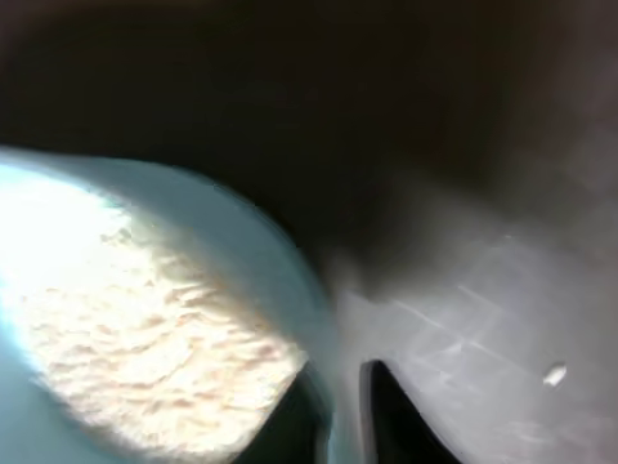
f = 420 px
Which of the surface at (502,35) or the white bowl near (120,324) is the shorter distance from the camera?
The surface at (502,35) is closer.
